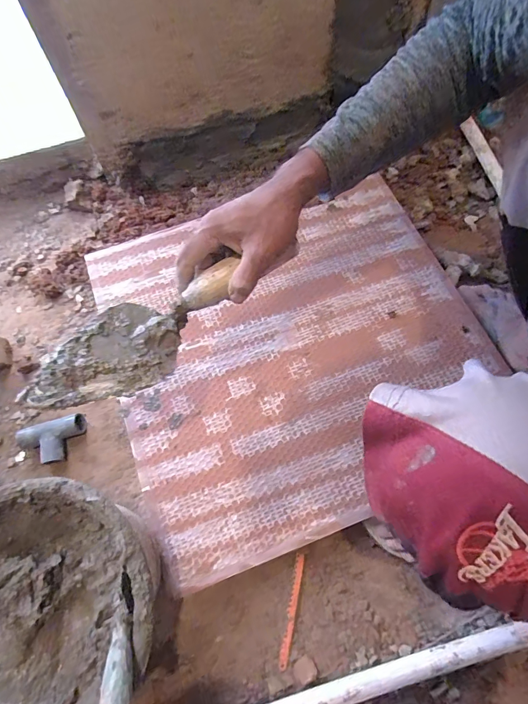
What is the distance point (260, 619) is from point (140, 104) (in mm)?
926

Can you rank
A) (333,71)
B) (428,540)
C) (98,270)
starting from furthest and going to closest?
(333,71) > (98,270) > (428,540)

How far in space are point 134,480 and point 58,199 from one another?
677mm

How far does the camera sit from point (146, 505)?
0.56 metres

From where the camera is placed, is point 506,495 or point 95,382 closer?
point 506,495

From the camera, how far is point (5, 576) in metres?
0.43

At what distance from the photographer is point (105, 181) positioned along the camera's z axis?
86.6cm

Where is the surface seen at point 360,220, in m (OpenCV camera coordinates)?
(0.184, -0.252, 0.740)

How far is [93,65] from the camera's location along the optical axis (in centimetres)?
68.4

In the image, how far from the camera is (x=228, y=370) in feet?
2.09

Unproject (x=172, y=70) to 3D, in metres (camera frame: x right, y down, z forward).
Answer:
(-0.173, -0.536, 0.732)

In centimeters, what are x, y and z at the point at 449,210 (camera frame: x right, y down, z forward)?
(39.1, -29.7, 81.4)

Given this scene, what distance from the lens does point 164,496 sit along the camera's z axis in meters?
0.57

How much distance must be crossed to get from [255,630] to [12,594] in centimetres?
30.8

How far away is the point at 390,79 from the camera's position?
0.35 m

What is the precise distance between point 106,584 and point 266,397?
1.051 ft

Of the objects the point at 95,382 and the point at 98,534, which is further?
the point at 98,534

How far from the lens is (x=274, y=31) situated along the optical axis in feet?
2.46

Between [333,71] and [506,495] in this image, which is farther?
[333,71]

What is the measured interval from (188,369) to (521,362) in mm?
526

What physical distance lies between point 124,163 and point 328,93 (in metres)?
0.50

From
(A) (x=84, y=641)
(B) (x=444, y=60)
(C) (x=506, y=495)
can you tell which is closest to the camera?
(C) (x=506, y=495)

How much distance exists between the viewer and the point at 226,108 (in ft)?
2.72
